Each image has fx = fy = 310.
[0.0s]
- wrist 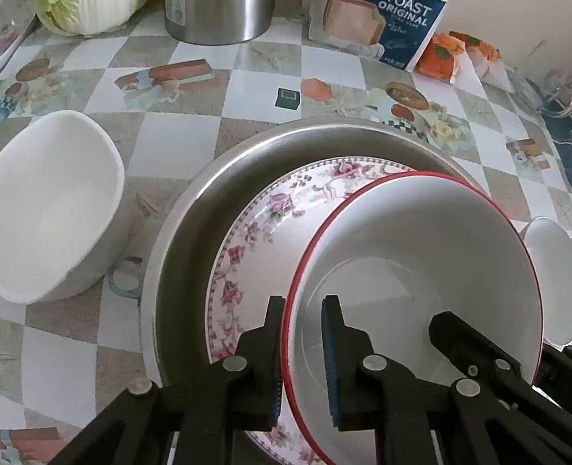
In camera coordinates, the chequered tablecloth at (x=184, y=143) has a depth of 220 mm.
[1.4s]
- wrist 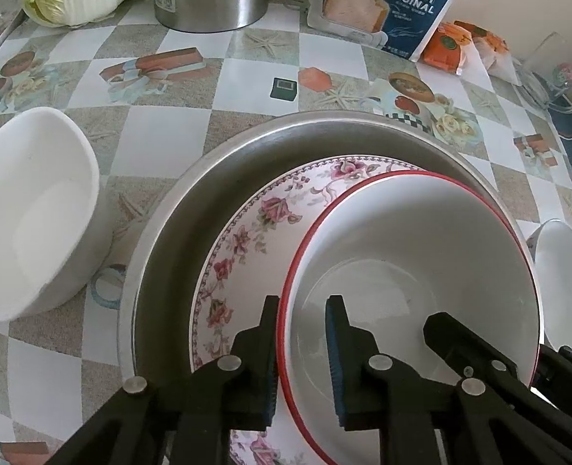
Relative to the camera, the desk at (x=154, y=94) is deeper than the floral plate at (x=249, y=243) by 74 mm.
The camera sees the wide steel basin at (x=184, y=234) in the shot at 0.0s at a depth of 136 mm.
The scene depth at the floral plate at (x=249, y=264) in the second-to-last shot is 151 mm.
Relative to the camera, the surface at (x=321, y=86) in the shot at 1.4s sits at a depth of 239 mm.
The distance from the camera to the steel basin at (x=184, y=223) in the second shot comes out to 124 mm.
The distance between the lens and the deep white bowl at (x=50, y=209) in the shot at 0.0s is 183 mm.
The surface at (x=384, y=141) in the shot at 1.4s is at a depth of 159 mm.
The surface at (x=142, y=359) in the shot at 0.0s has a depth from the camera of 164 mm.
